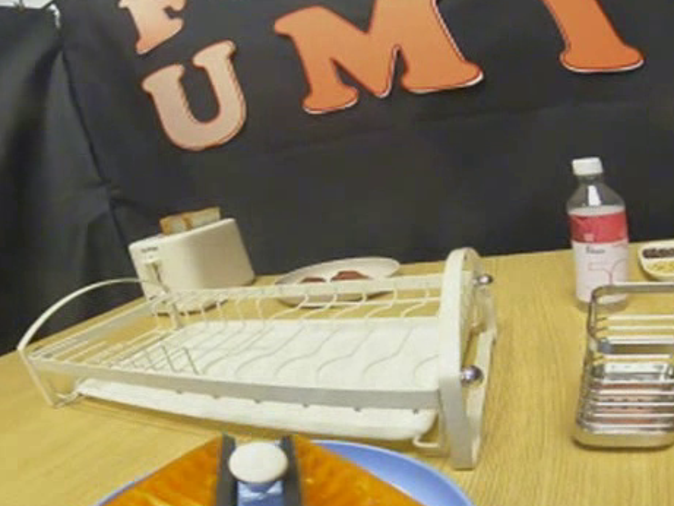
So how far away from us is the surface at (126,378) in this picture in inches? Answer in JSON.
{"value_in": 15.2}
Where along the depth axis is the blue plate at (426,486), counting from the camera in inches? Answer in JSON.
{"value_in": 8.8}
i need the depth for the white dish rack at (301,354)
(in inches) Answer in JSON.
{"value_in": 19.2}
Where along the depth axis is the white toaster, counting from the camera in inches? Answer in JSON.
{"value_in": 27.6}
Do you think the surface at (203,410) or the surface at (603,48) is closer to the camera? Answer in JSON.
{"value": "surface at (203,410)"}
